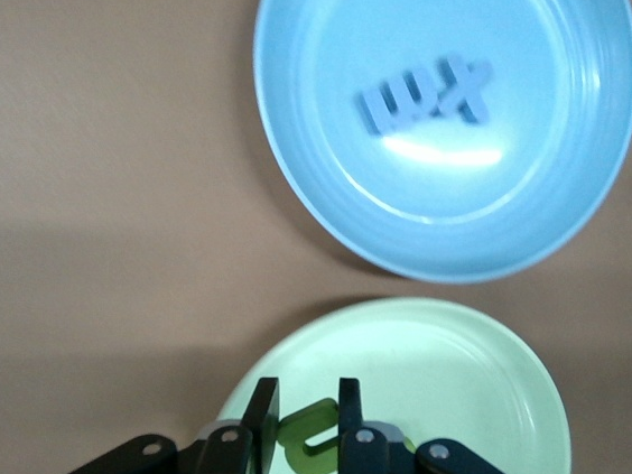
Compute the depth of pixel column 488, row 245 in camera coordinates. No need to be exact. I'd say 232 mm.
Pixel column 596, row 395 — depth? No need to be exact. 261 mm.
For my depth test, please say which of the green letter at column 301, row 426 and pixel column 614, row 43 is the farther object. I'd go with pixel column 614, row 43.
Distance between pixel column 614, row 43 and the green letter at column 301, row 426 please
No need to be exact. 254 mm
